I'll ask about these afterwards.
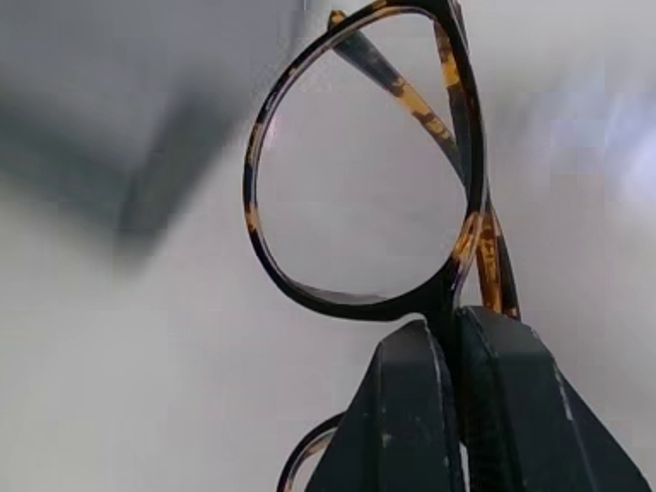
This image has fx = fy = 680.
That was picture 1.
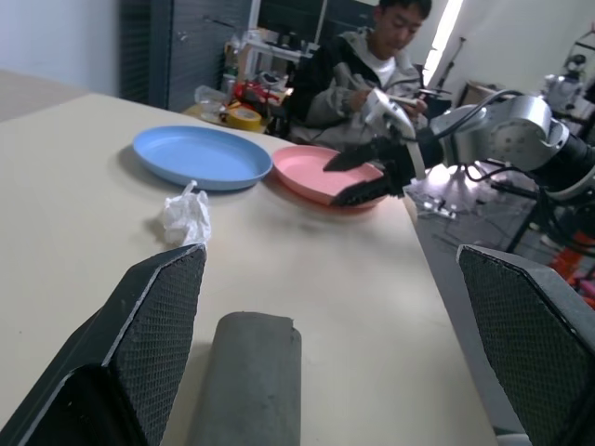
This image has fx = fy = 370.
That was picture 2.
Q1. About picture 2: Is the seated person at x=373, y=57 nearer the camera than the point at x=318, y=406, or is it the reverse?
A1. The point at x=318, y=406.

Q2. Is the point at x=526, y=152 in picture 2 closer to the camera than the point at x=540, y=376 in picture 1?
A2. No.

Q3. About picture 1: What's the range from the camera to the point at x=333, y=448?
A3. 67 millimeters.

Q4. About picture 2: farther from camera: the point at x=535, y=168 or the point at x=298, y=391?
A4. The point at x=535, y=168.

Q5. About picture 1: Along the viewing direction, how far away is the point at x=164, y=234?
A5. 227 millimeters.

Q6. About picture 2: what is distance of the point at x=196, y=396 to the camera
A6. 229 millimeters.

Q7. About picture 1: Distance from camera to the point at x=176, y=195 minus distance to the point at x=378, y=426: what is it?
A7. 167 millimeters.

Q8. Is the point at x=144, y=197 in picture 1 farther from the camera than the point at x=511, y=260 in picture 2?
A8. Yes.

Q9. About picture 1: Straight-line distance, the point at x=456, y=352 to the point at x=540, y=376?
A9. 17 millimeters.

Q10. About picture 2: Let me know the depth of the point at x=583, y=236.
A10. 437 millimeters.

